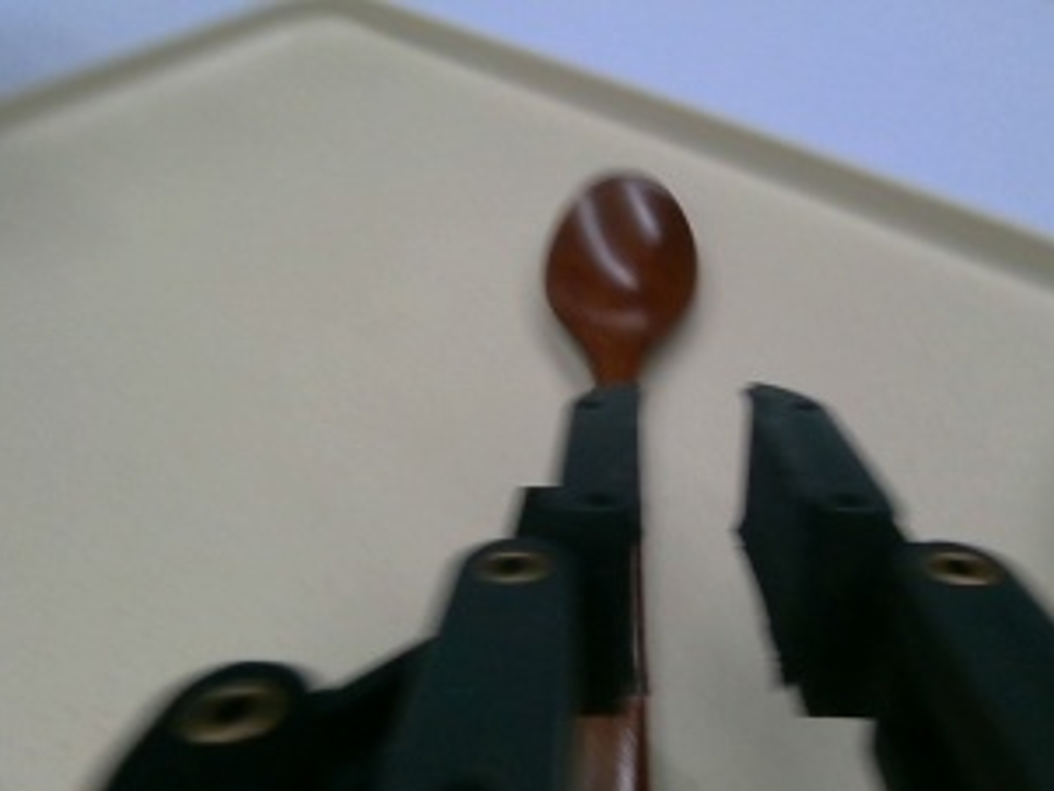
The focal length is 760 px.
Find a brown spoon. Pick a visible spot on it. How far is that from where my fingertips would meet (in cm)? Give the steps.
Where the fingertips would meet: at (685, 478), depth ≈ 11.2 cm
Brown spoon: at (625, 260), depth ≈ 19.7 cm
Forward = object depth − fingertip depth = 19.7 − 11.2 = 8.5 cm
Right of the fingertips ≈ -0.9 cm
Down from the fingertips ≈ -5.0 cm
Total distance = √(forward² + right² + down²) = √(8.5² + (-0.9)² + (-5.0)²) = 9.9 cm
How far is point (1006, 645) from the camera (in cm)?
6.2
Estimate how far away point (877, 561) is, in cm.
7.8
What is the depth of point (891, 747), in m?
0.075
